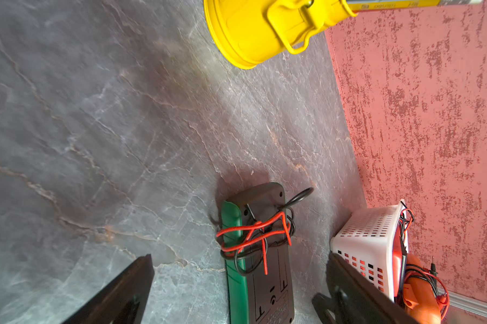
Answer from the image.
Is the white perforated basket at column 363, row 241 still farther away than 8 cm along the line the tool tip is pointing? -> Yes
Is the white perforated basket sitting left or right of the fingertips? -> right
